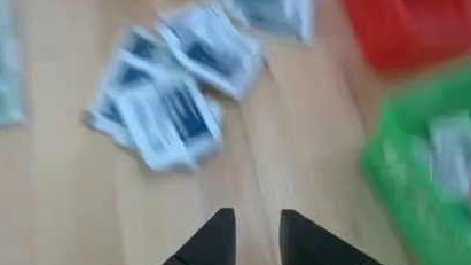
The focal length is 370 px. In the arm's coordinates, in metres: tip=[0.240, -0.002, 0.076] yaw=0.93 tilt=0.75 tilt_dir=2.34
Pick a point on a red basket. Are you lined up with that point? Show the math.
Red basket: at (432, 1)
Where the gripper would land if lowered vertically: (216, 258)
Offset right in the picture ≈ 0.168 m
Offset up in the picture ≈ 0.196 m
Picture right, in the arm's axes = (cos(yaw), sin(yaw)) = (cos(0.93), sin(0.93)) = (0.598, 0.802)
Picture up, in the arm's axes = (-sin(yaw), cos(yaw)) = (-0.802, 0.598)
Move = offset right × picture right + offset up × picture up = 0.168 × (0.598, 0.802) + 0.196 × (-0.802, 0.598) = (-0.057, 0.252) m
Goal = tip + move = (0.240, -0.002) + (-0.057, 0.252) = (0.183, 0.250) m
Distance to move = √((-0.057)² + 0.252²) = 0.258 m
Lined up (within 0.02 m)? 0.258 ≥ 0.02, so no
